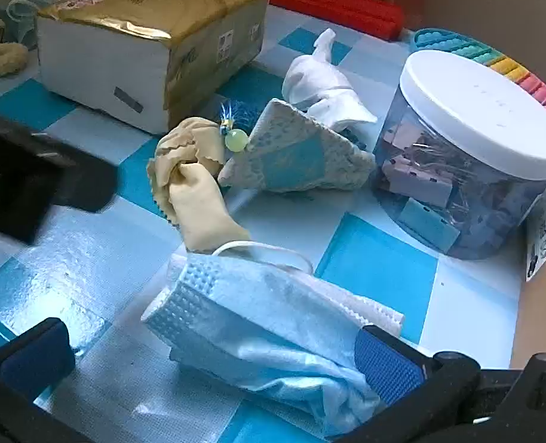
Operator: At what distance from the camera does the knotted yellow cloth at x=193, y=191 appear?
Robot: 19.5 cm
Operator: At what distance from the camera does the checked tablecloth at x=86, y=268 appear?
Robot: 17.4 cm
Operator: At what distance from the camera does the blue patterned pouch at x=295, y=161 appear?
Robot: 20.6 cm
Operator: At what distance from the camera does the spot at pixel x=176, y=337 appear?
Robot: 12.3 cm
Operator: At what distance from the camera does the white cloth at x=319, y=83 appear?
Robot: 26.2 cm
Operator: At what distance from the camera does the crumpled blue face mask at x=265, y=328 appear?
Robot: 12.5 cm
